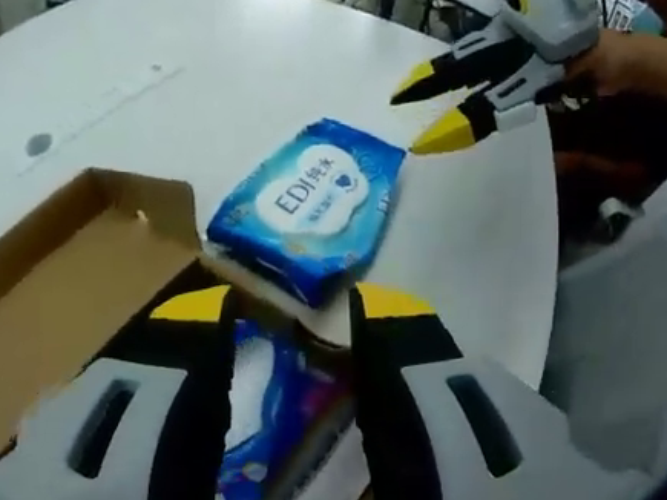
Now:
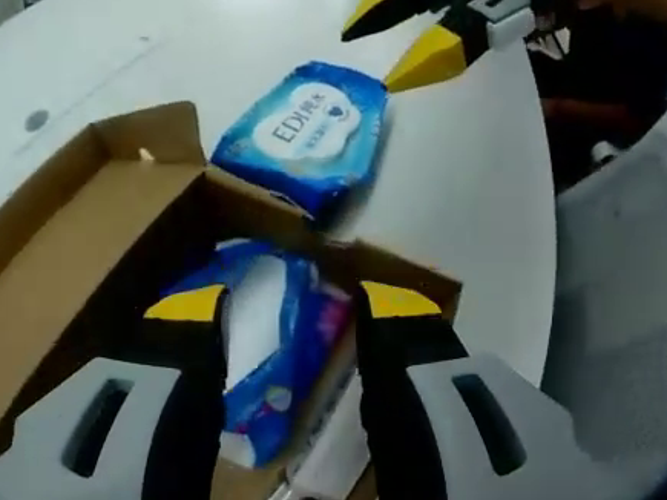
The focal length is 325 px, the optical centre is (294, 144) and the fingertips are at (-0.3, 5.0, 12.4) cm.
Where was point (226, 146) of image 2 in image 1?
[226, 212]
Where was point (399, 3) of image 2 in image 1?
[438, 80]
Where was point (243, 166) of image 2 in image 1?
[242, 238]
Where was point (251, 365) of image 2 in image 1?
[232, 440]
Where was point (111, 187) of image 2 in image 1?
[106, 240]
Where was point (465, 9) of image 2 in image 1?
[482, 97]
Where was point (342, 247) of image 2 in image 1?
[330, 349]
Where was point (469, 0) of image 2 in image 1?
[488, 89]
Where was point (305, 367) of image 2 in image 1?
[284, 445]
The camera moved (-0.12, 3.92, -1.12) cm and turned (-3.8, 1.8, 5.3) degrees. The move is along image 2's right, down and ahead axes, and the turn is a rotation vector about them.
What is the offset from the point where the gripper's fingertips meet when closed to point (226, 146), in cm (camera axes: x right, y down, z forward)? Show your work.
In image 1: (226, 212)
Lens distortion: small
Corrected for the turn = (226, 212) rotated by (3.8, -1.8, -5.3) degrees = (222, 197)
Disparity in y = 197 - 146 = 51 px
Pixels from centre = 197 - 144 = 53 px
Depth = (focal length * move down - pixels from centre * move ahead) / disparity = (325 * 3.92 - 53 * (-1.12)) / 51 = (1274 - (-59.36)) / 51 = 1333.36 / 51 = 26.1 cm
Right of the camera = (x - centre x) * depth / focal length = (226 - 294) * 26.1 / 325 = -5.5 cm
Down from the camera = (y - centre y) * depth / focal length = (146 - 144) * 26.1 / 325 = 0.2 cm
From the fingertips = (right, down, depth) - fingertips = (-5.5, 0.2, 26.1) - (-0.3, 5.0, 12.4) = (-5.2, -4.8, 13.7) cm
Between the fingers? no
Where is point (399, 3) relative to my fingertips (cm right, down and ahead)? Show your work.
In image 1: (438, 80)
Lens distortion: too large to triangulate
Estimated depth ~ 19.1 cm
Right of the camera ~ 6.9 cm
Down from the camera ~ -9.2 cm
From the fingertips = (right, down, depth) - fingertips = (6.9, -9.2, 19.1) - (-0.3, 5.0, 12.4) = (7.2, -14.2, 6.7) cm
Between the fingers? no
